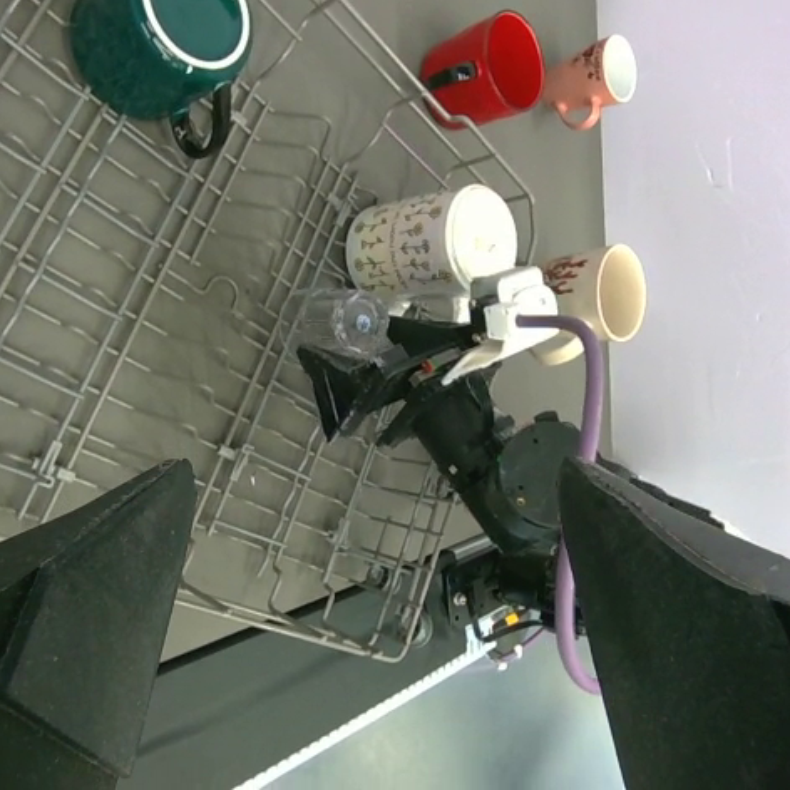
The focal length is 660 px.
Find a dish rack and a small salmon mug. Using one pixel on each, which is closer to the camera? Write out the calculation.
Dish rack: pixel (57, 317), depth ≈ 42.2 cm
Small salmon mug: pixel (598, 79), depth ≈ 69.7 cm
Comparison: 42.2 < 69.7
Answer: dish rack
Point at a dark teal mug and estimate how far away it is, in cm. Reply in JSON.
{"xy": [154, 49], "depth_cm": 36.9}
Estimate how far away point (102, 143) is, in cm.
43.6
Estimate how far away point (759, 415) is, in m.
0.81
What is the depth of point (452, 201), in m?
0.49
